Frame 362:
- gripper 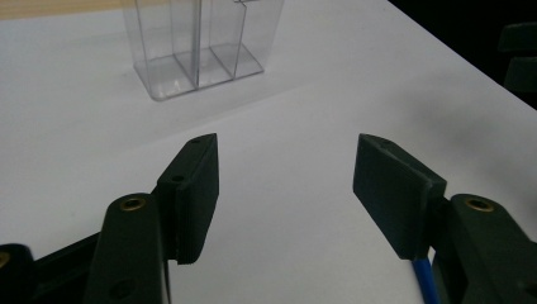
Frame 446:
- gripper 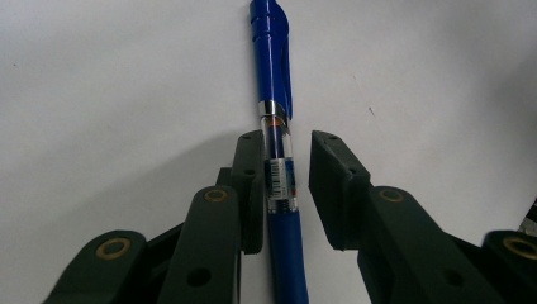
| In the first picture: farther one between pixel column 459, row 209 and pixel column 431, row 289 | Pixel column 431, row 289. |
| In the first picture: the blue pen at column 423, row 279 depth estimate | 8.2 inches. |
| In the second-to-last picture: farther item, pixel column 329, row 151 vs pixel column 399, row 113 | Pixel column 399, row 113. |
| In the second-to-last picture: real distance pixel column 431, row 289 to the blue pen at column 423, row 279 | 0.3 inches. |
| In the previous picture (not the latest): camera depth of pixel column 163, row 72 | 9.1 inches. |
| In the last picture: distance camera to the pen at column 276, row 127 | 3.9 inches. |
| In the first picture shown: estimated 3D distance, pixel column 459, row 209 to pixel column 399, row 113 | 11.2 inches. |
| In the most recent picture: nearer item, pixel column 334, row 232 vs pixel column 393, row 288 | Pixel column 393, row 288. |
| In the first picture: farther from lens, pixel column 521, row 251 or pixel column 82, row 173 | Pixel column 82, row 173. |
